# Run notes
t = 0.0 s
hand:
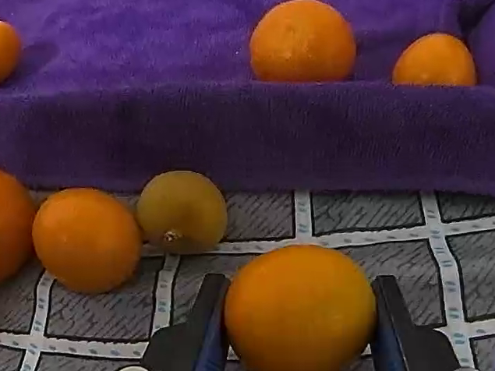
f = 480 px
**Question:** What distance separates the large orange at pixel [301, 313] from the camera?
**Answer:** Approximately 0.098 metres

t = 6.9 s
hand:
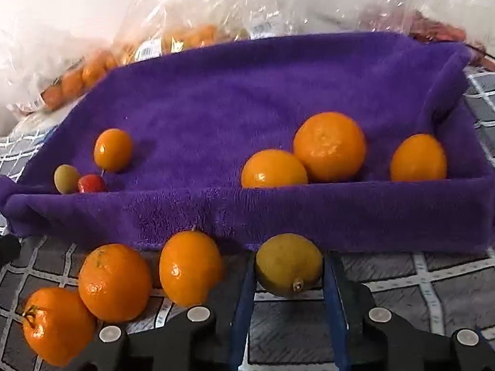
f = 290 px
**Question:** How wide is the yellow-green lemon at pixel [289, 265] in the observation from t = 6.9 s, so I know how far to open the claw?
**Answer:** Approximately 0.025 metres

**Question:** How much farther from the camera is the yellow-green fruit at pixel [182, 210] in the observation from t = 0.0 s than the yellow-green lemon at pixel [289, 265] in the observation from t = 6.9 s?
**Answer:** 0.034 metres

